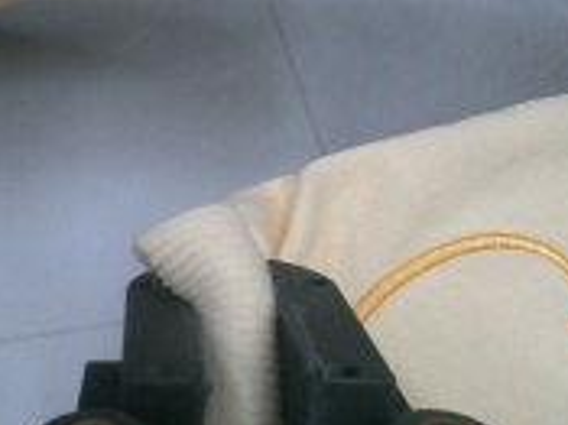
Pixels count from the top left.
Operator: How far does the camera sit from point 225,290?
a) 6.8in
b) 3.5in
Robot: b
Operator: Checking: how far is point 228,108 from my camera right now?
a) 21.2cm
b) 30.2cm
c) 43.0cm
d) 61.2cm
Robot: a
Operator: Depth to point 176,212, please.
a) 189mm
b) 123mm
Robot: a
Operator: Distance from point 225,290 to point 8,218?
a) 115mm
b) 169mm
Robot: a
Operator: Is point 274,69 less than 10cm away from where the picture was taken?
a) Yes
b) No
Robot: b
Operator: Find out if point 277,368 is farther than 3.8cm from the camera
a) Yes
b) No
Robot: a
